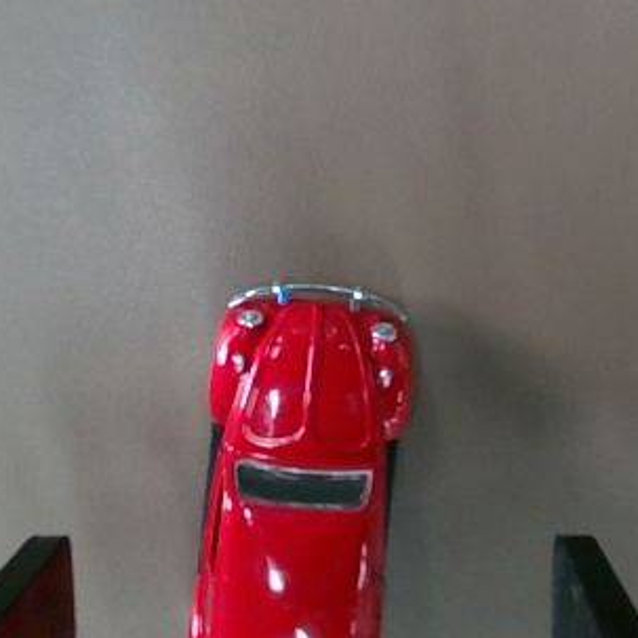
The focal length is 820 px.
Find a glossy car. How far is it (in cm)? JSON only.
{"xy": [310, 373], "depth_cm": 18.6}
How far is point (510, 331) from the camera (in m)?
0.214
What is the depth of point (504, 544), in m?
0.216
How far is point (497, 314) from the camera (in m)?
0.214
